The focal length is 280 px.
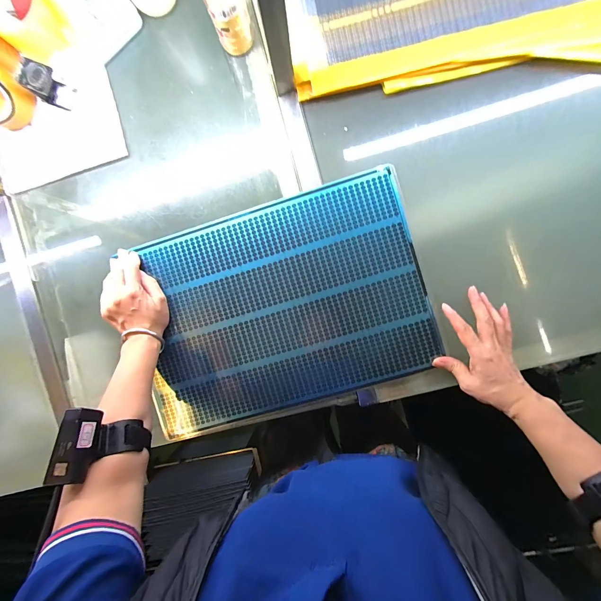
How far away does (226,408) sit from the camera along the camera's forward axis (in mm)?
456

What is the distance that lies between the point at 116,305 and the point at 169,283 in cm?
8.1

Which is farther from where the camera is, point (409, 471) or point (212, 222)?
point (212, 222)

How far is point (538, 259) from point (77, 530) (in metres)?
0.716

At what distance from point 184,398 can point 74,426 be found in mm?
178

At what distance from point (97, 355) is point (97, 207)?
261 mm

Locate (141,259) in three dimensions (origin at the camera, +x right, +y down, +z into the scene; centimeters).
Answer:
(-25.7, -6.7, 45.1)

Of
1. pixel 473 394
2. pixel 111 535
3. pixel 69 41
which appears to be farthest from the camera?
pixel 69 41

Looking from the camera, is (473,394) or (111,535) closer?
(111,535)

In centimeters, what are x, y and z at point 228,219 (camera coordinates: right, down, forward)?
(-11.4, -12.8, 44.2)

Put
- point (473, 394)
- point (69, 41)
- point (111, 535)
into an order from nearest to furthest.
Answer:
1. point (111, 535)
2. point (473, 394)
3. point (69, 41)

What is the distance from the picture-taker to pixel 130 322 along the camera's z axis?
1.378ft

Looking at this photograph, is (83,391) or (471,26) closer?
(471,26)

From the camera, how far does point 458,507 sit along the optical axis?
0.741ft

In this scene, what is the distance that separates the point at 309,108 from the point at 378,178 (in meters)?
0.152

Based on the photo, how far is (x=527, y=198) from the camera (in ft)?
1.622

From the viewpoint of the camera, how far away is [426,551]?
0.184m

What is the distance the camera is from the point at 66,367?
479 millimetres

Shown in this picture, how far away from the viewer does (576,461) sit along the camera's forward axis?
0.963 ft

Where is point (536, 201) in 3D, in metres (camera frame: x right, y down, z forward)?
(0.411, -0.172, 0.486)

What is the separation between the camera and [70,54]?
0.436 meters

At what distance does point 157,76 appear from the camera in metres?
0.437

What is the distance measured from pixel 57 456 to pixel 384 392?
40.9 centimetres
